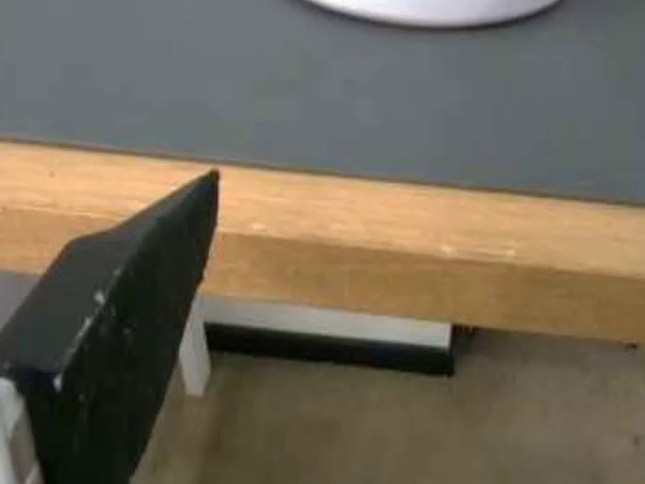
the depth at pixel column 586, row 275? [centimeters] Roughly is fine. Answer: 17 centimeters
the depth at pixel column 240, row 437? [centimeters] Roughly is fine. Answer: 111 centimeters
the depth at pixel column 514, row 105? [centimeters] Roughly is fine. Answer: 23 centimeters
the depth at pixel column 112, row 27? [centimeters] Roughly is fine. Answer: 27 centimeters
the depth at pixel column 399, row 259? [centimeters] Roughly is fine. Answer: 18 centimeters
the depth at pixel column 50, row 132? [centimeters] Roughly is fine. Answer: 21 centimeters
